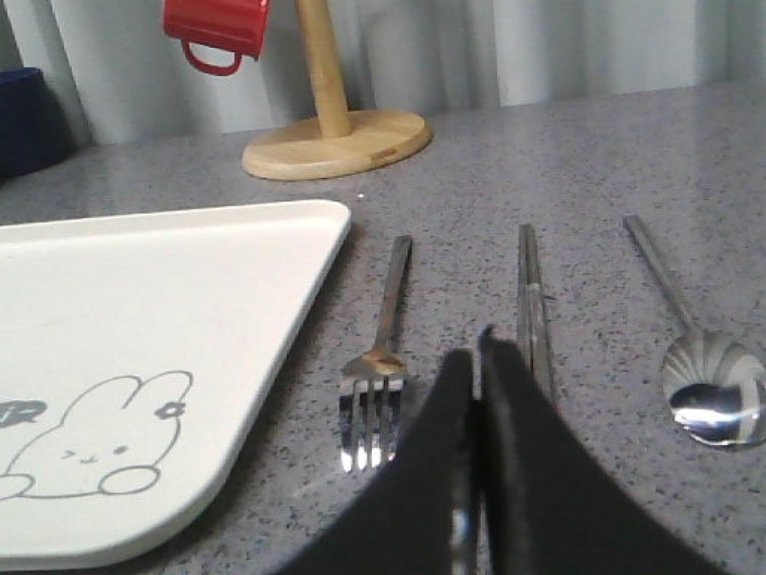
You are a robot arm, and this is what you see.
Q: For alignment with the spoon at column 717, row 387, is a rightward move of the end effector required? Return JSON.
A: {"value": true}
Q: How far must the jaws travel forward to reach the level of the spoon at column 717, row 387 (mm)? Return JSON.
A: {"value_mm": 123}
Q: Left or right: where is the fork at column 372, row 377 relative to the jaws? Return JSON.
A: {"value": "left"}
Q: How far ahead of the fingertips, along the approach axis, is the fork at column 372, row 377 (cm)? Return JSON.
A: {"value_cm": 13.0}
